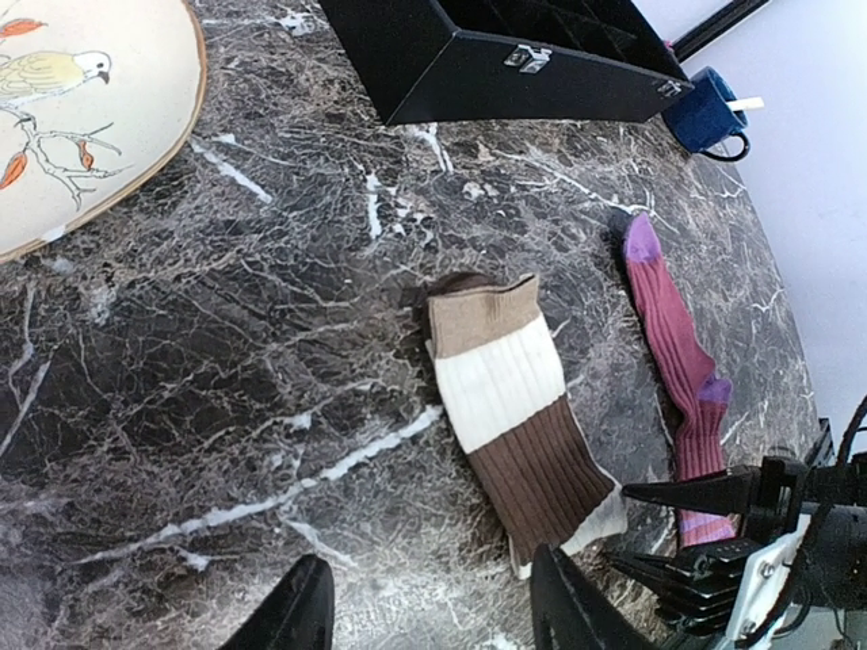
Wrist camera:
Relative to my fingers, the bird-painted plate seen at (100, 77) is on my left.
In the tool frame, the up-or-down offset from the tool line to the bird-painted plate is 12.7 cm up.
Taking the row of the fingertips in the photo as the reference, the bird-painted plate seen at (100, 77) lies above it.
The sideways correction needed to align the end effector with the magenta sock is 22.2 cm to the right.
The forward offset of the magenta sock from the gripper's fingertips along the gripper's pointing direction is 21.5 cm.
